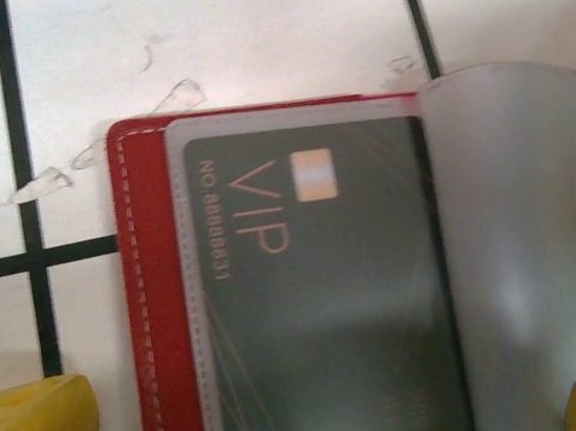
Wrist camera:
Measured in 3D, the distance from the dark credit card seen at (326, 335) to the open red card holder seen at (134, 321) is 38 mm.
The range from the camera to the dark credit card seen at (326, 335) is 95 mm.
The range from the camera to the open red card holder seen at (134, 321) is 96 mm.
Looking through the camera, the spot at pixel (265, 322) is about 94 mm away.
The estimated distance from the spot at pixel (97, 303) to the spot at pixel (209, 158) is 39 mm.
